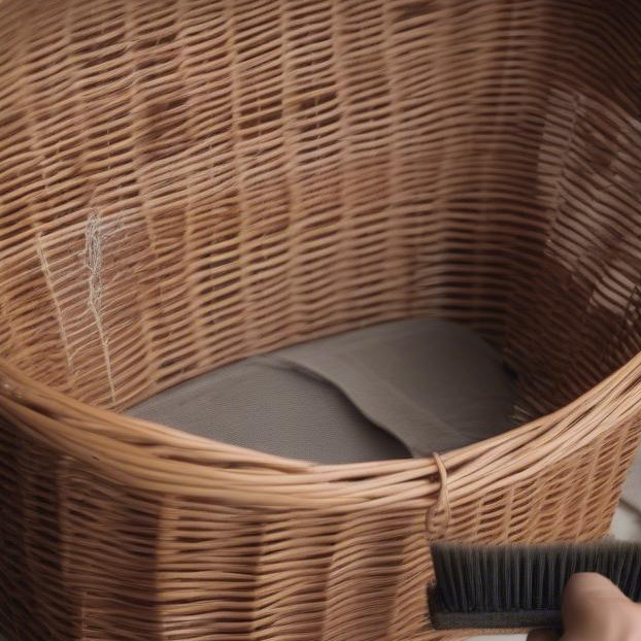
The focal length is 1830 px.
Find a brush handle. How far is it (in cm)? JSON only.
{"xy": [558, 622], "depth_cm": 105.8}
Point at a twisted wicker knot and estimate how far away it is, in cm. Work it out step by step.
Location: (439, 505)
Opposite edges: (434, 541), (442, 459)
Span in the image = sqrt((442 - 434)**2 + (541 - 459)**2) = 82 px
True span ~ 4.9 cm
Depth = focal length * true span / span in the image = 1830 * 4.9 / 82 = 109.4 cm
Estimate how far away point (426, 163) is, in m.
1.512
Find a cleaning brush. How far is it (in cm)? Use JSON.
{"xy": [548, 572], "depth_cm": 106.9}
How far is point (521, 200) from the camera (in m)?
1.540
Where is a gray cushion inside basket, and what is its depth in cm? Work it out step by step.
Location: (350, 394)
Opposite edges: (132, 413), (512, 381)
Span in the image = sqrt((512 - 132)**2 + (413 - 381)**2) = 381 px
True span ~ 30.0 cm
Depth = focal length * true span / span in the image = 1830 * 30.0 / 381 = 144.1 cm
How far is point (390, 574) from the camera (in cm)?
117.2
